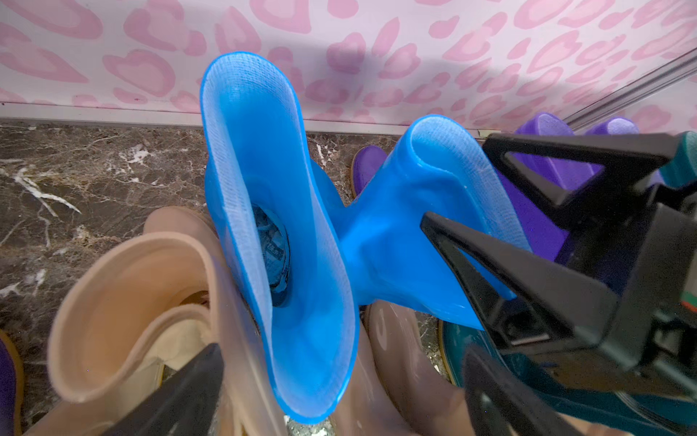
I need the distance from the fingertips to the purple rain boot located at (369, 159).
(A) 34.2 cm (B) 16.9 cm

A

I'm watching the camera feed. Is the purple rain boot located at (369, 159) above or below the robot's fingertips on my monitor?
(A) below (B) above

B

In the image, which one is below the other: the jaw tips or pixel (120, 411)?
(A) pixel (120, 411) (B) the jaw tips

A

